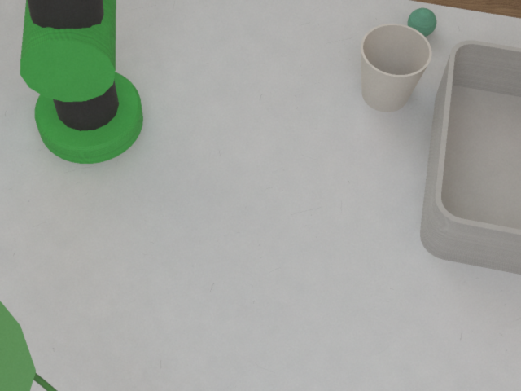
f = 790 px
- more distant of the spot at (470, 218) / the spot at (441, 26): The spot at (441, 26).
- the spot at (364, 84) range from camera: 1.024 meters.
- depth of the cup at (395, 59): 1.049 meters.
